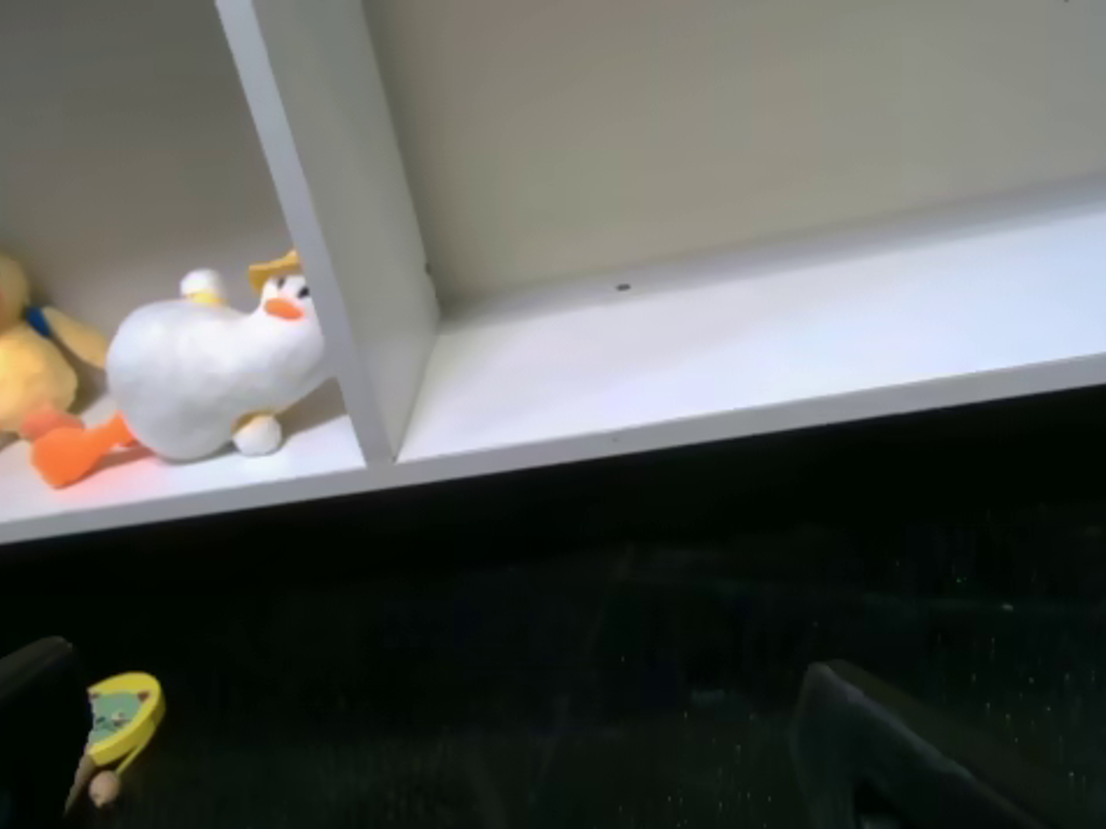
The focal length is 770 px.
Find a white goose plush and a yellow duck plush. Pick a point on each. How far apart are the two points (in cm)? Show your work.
White goose plush: pixel (213, 364), depth ~ 34.1 cm
Yellow duck plush: pixel (1, 357), depth ~ 43.8 cm
Difference across the image ~ 15.4 cm
Depth difference = 43.8 - 34.1 = 9.7 cm
Total distance = sqrt(difference across the image**2 + depth difference**2) = sqrt(15.4**2 + 9.7**2) = 18.2 cm
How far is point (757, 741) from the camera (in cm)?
26.7
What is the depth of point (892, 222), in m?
0.44
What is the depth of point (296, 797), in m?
0.29
